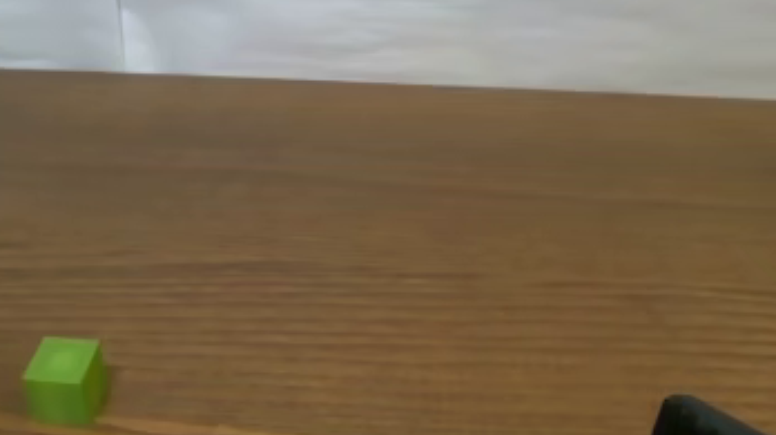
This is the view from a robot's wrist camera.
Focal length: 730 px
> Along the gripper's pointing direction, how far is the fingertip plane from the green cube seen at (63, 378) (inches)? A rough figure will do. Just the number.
6
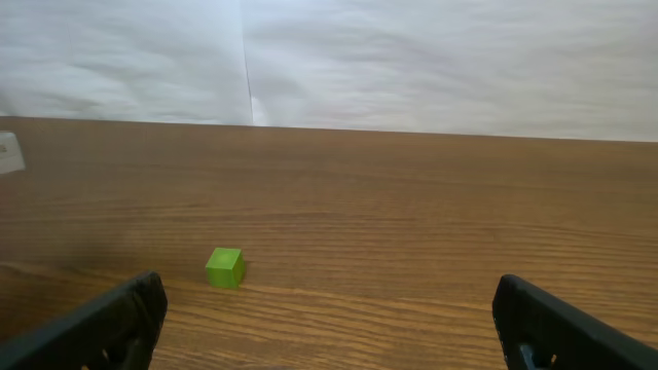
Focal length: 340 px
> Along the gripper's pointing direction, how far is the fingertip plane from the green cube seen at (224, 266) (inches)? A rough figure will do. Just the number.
6
